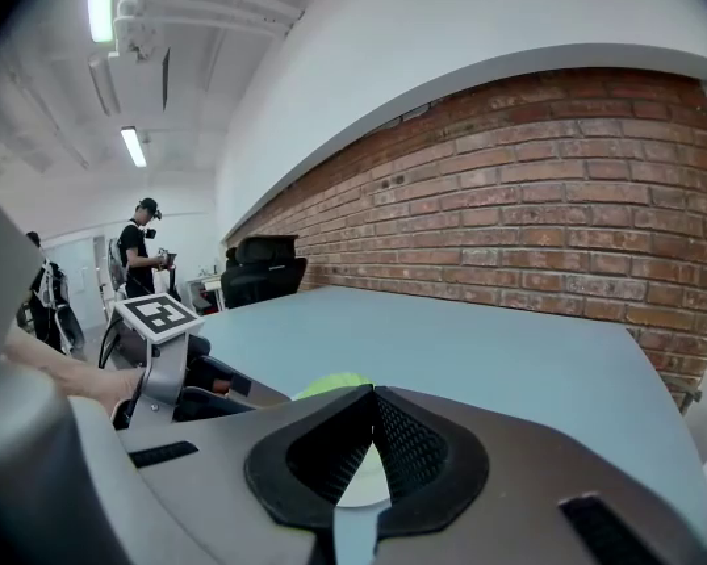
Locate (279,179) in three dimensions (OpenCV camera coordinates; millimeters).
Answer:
(-465, -633, 1124)

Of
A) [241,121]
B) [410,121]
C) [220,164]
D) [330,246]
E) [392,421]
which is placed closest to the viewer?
[392,421]

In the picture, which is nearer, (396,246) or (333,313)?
(333,313)

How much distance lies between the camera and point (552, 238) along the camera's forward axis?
1.144 feet

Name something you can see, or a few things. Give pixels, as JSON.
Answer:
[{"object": "person", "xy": [138, 247]}, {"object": "vegetable", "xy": [329, 383]}]

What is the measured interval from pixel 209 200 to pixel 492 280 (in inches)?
193.63

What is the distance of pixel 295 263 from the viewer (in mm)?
1090

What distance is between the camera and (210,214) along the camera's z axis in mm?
3622

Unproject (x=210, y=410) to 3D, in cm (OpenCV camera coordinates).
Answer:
(-11.9, 10.3, 12.8)

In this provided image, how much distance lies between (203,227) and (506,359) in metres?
4.876

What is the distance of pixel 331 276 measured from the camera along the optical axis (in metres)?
1.097

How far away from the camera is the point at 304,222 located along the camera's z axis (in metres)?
1.245

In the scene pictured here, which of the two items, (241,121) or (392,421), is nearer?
(392,421)

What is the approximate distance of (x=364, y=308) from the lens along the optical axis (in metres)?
0.641

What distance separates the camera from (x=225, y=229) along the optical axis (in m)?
2.895

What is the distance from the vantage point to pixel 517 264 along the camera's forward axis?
43.0cm

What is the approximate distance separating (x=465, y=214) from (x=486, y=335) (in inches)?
14.30

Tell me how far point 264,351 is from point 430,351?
0.339 metres
